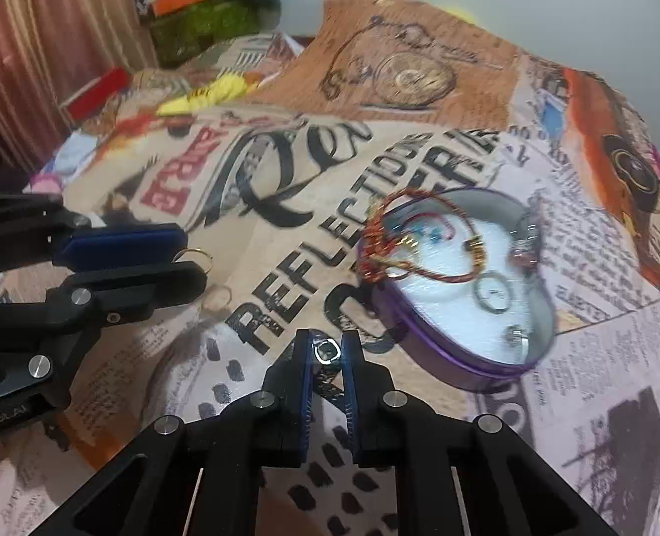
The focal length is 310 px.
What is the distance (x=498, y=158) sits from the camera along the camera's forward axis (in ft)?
0.751

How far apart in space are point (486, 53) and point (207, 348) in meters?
0.607

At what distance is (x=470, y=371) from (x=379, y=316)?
53mm

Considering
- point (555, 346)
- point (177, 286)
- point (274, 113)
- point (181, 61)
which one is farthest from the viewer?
point (181, 61)

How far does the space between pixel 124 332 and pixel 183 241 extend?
0.066 metres

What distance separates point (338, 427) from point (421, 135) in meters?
0.218

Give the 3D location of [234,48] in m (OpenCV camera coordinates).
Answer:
(-0.324, -0.753, 0.821)

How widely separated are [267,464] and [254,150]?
223 millimetres

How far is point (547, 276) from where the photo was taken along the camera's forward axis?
0.508ft

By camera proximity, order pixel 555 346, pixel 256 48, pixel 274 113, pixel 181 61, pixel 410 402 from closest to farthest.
pixel 410 402, pixel 555 346, pixel 274 113, pixel 256 48, pixel 181 61

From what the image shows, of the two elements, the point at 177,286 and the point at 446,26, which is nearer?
the point at 177,286

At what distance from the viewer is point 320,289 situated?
15.0cm

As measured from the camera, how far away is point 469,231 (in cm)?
14.7

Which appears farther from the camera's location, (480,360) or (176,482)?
(480,360)

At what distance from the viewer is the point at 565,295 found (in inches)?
5.77

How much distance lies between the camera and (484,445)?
0.059 meters

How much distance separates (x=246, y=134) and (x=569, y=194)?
0.897 feet

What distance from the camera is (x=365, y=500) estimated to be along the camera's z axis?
9.6 centimetres

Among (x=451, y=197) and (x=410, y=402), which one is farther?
(x=451, y=197)

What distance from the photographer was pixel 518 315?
0.406 feet

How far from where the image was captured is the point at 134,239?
10.2 centimetres

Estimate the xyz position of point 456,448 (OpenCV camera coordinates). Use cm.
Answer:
(3.2, 4.6, 6.3)

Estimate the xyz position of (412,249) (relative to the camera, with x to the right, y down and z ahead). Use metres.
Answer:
(0.039, -0.009, 0.144)
